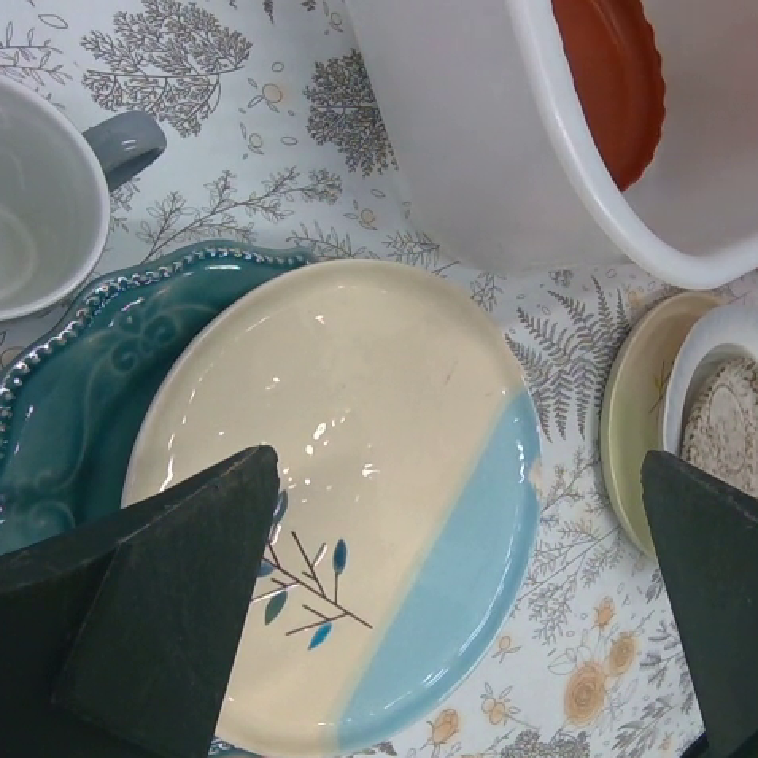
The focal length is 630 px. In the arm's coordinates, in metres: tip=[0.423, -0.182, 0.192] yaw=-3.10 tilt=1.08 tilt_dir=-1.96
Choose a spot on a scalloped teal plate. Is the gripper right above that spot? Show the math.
Scalloped teal plate: pixel (65, 412)
Where the gripper would land: (280, 446)
Gap right in the image ≈ -0.071 m
Gap up in the image ≈ 0.012 m
Image right, in the arm's axes = (cos(yaw), sin(yaw)) = (cos(-3.10), sin(-3.10)) = (-0.999, -0.042)
Image up, in the arm's axes = (-sin(yaw), cos(yaw)) = (0.042, -0.999)
Move = gap right · image right + gap up · image up = -0.071 · (-0.999, -0.042) + 0.012 · (0.042, -0.999) = (0.071, -0.009) m
Goal = tip + move = (0.423, -0.182) + (0.071, -0.009) = (0.494, -0.191) m
Distance to move = √(0.071² + (-0.009)²) = 0.072 m
Lined up (within 0.02 m)? 0.072 ≥ 0.02, so no
